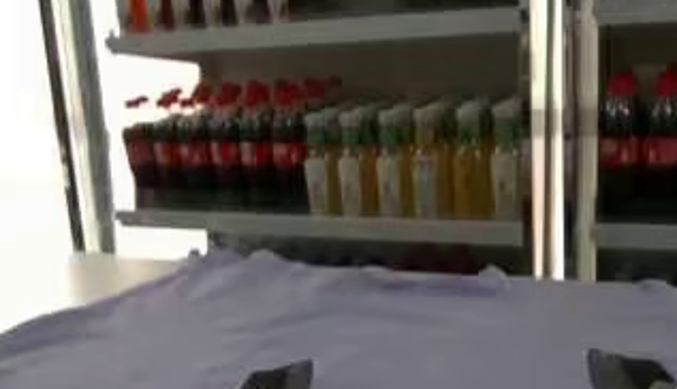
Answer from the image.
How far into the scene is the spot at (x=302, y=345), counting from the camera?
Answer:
The spot at (x=302, y=345) sits about 47.5 cm away.
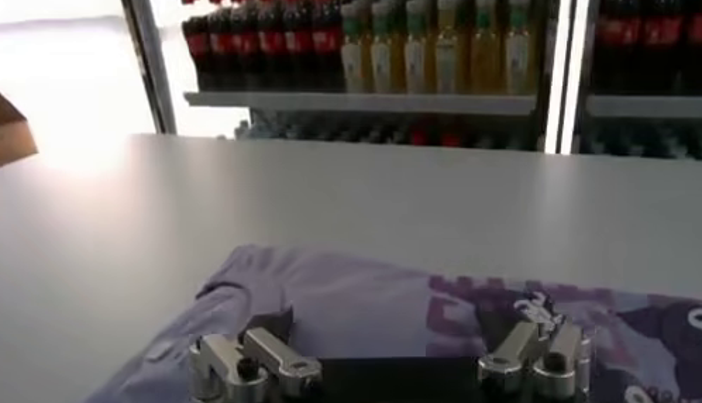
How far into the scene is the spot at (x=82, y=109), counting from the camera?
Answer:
The spot at (x=82, y=109) sits about 229.9 cm away.
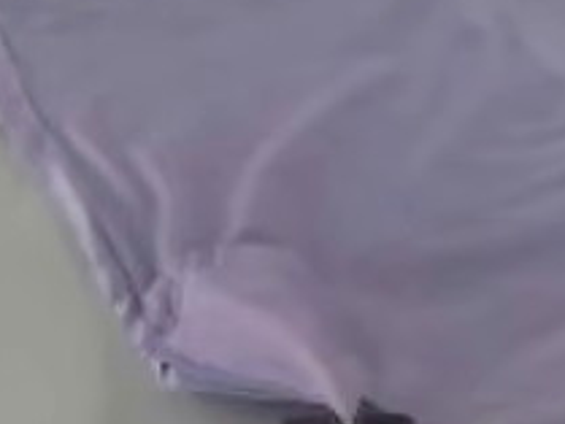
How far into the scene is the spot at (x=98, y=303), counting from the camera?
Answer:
The spot at (x=98, y=303) sits about 31.5 cm away.
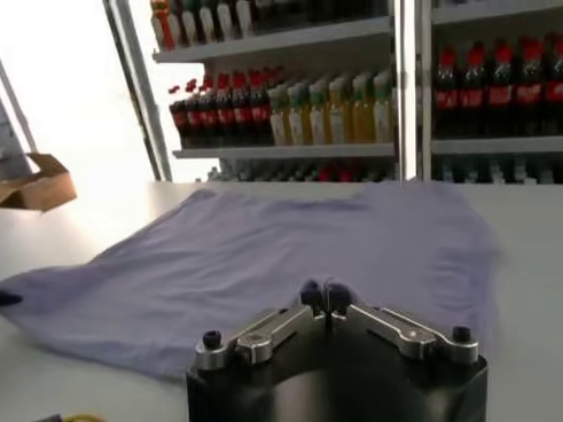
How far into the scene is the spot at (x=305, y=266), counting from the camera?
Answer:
The spot at (x=305, y=266) sits about 49.3 cm away.
